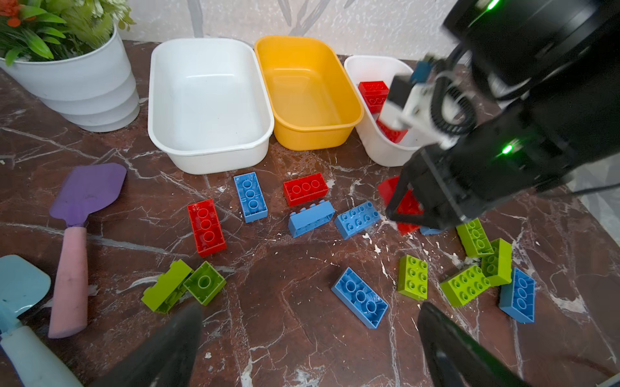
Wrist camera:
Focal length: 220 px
Q: The pink handle at (69,305) or the yellow tub at (317,109), which one's closer?
A: The pink handle
Q: depth from camera for the white tub at (210,108)
Use cm.
A: About 39.7 cm
